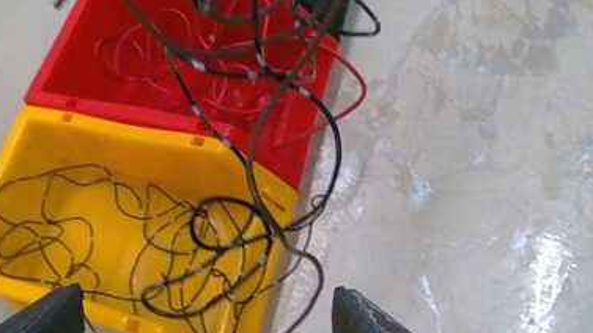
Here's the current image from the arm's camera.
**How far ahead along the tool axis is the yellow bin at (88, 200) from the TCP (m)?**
0.214

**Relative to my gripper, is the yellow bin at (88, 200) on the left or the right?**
left

